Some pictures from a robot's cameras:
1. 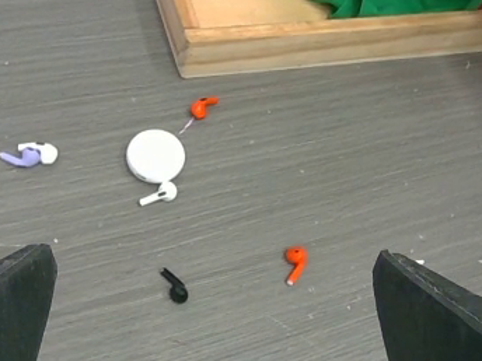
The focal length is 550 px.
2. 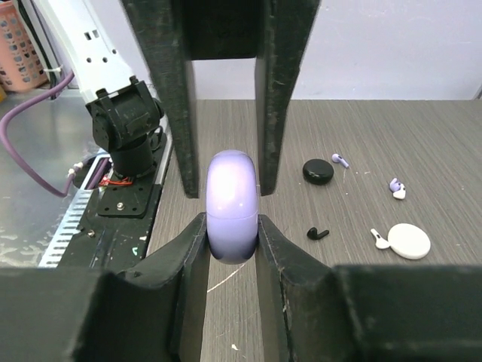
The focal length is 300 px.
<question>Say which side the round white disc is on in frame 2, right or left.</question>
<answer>Right.</answer>
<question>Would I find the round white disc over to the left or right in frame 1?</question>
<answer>Left.</answer>
